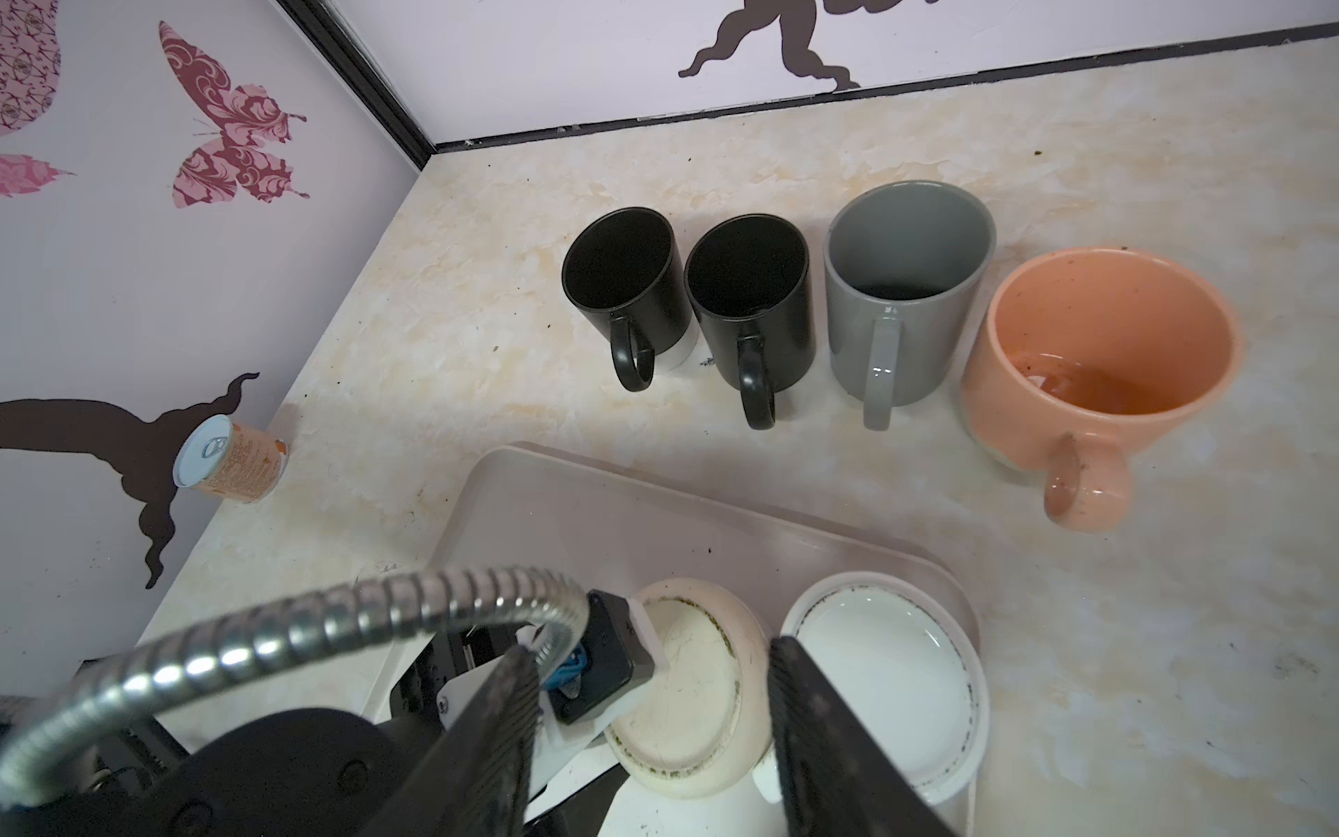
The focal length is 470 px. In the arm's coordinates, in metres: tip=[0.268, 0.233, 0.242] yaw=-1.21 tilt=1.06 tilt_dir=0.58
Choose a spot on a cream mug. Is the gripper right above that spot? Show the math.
Cream mug: at (689, 696)
Where the gripper would land: (754, 684)
Offset right in the image ~ -0.028 m
Offset up in the image ~ -0.004 m
Image right, in the arm's axes = (cos(yaw), sin(yaw)) = (cos(-1.21), sin(-1.21)) = (0.353, -0.936)
Image up, in the arm's axes = (-sin(yaw), cos(yaw)) = (0.936, 0.353)
Move = offset right * image right + offset up * image up = -0.028 * (0.353, -0.936) + (-0.004) * (0.936, 0.353) = (-0.014, 0.025) m
Target = tip + move = (0.268, 0.233) + (-0.014, 0.025) = (0.254, 0.258) m
Distance to move = sqrt((-0.014)**2 + 0.025**2) = 0.029 m
Lined up (within 0.02 m)? 0.029 >= 0.02, so no
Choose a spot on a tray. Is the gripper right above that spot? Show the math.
Tray: at (579, 508)
Where the gripper would land: (754, 684)
Offset right in the image ~ -0.140 m
Offset up in the image ~ 0.120 m
Image right, in the arm's axes = (cos(yaw), sin(yaw)) = (cos(-1.21), sin(-1.21)) = (0.353, -0.936)
Image up, in the arm's axes = (-sin(yaw), cos(yaw)) = (0.936, 0.353)
Move = offset right * image right + offset up * image up = -0.140 * (0.353, -0.936) + 0.120 * (0.936, 0.353) = (0.063, 0.173) m
Target = tip + move = (0.268, 0.233) + (0.063, 0.173) = (0.331, 0.406) m
Distance to move = sqrt(0.063**2 + 0.173**2) = 0.184 m
Lined up (within 0.02 m)? 0.184 >= 0.02, so no
